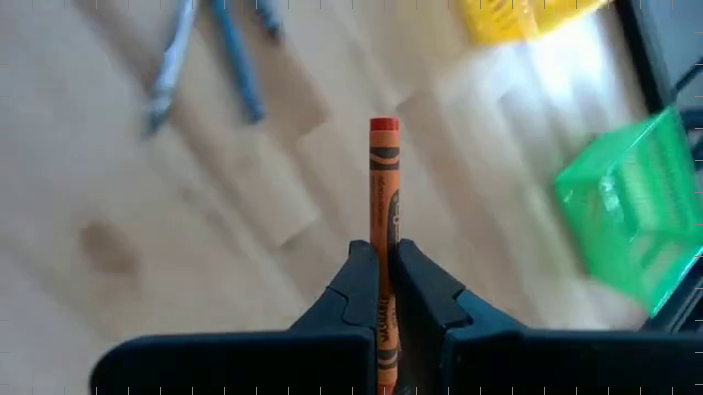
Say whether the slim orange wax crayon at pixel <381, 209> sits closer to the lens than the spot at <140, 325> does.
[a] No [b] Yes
[b] Yes
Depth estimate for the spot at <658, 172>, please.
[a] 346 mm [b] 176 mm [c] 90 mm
[a] 346 mm
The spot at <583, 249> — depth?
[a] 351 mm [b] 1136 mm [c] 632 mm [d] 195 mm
[a] 351 mm
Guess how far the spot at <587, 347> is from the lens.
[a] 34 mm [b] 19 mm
[a] 34 mm
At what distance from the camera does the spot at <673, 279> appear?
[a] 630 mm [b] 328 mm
[b] 328 mm
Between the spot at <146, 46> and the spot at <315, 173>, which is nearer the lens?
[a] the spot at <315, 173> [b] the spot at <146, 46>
[b] the spot at <146, 46>
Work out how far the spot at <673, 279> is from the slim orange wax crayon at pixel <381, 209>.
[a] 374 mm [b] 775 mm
[a] 374 mm
